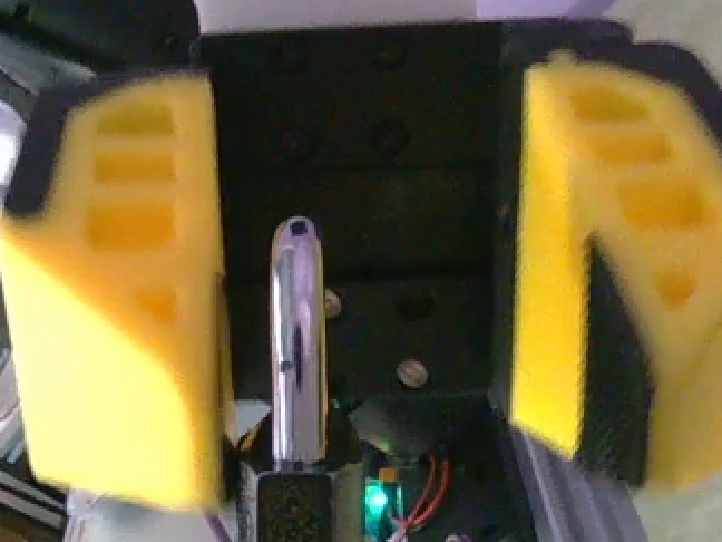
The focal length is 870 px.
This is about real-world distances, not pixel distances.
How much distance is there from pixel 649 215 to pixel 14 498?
316.1 cm

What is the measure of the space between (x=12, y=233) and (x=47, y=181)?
11mm

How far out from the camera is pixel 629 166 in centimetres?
11.0

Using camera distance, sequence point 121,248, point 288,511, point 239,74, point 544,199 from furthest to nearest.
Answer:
point 239,74 → point 544,199 → point 121,248 → point 288,511

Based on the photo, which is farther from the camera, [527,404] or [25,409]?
[527,404]

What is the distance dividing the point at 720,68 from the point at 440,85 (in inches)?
14.81

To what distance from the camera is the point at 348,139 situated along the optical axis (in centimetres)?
14.8

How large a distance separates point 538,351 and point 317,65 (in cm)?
5.8

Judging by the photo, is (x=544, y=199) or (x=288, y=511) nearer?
(x=288, y=511)

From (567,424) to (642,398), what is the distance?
27 mm

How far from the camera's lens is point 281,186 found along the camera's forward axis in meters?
0.150

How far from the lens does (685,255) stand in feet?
0.315

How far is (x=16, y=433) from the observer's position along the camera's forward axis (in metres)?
1.315

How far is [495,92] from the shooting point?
14.8 centimetres

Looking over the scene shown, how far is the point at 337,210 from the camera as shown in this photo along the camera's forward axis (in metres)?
0.152

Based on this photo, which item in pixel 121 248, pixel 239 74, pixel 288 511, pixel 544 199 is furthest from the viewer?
pixel 239 74

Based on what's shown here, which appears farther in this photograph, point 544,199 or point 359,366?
point 359,366

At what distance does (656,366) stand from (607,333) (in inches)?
0.45

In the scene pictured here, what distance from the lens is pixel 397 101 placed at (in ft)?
0.482

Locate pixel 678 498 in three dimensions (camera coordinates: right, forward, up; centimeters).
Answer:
(12.1, 34.5, -8.7)

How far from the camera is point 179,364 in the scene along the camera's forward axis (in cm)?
8.1

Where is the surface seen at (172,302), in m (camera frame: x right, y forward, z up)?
(-0.019, 0.087, -0.003)

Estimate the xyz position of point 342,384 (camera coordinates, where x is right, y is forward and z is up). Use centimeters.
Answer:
(-0.4, 16.3, -2.1)
